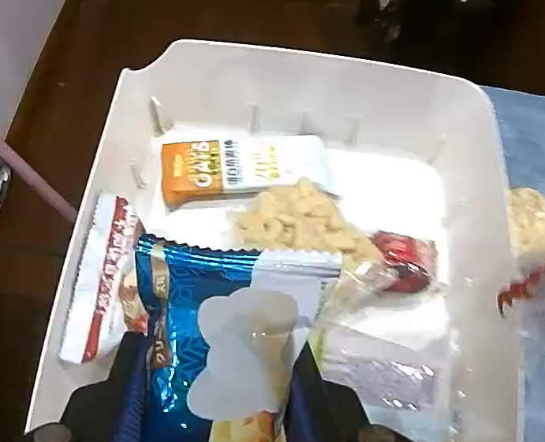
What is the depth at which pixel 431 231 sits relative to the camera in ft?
1.155

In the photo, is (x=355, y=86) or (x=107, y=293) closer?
(x=107, y=293)

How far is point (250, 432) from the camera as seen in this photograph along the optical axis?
0.104 meters

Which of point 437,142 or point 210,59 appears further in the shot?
point 437,142

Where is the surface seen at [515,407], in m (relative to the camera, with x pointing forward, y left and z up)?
(0.226, -0.136, -0.100)

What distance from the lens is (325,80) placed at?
0.320 m

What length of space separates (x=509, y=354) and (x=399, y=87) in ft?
0.613

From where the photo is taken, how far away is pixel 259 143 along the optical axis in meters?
0.366

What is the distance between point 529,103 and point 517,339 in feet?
0.931

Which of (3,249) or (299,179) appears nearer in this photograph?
(299,179)

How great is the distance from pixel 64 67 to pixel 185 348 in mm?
1360

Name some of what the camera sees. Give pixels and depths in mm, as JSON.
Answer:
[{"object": "blue-and-white snack packet", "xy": [233, 344], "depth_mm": 109}, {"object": "white bin", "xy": [469, 108], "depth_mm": 319}]

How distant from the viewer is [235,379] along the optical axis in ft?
0.349

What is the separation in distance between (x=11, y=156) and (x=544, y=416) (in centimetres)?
58.9

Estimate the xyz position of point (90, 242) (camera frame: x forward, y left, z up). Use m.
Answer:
(0.243, 0.096, -0.011)

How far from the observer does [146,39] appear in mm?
1317

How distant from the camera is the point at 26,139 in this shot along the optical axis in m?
1.124

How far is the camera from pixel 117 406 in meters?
0.087
